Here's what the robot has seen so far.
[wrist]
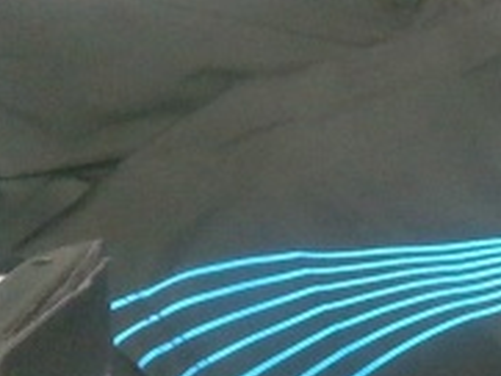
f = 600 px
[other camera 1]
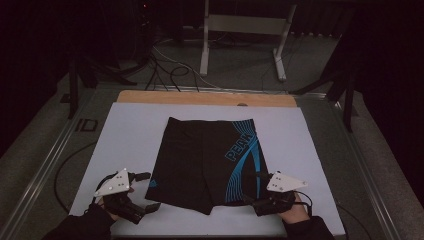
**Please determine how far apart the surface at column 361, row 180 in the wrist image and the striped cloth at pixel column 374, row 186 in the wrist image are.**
approx 0.005 meters

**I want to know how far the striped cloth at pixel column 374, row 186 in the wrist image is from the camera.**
I'd estimate 0.208 meters.

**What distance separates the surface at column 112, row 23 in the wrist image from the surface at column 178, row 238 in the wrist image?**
Roughly 0.164 meters.

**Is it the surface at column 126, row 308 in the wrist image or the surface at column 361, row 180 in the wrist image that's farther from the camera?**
The surface at column 361, row 180 in the wrist image is farther.

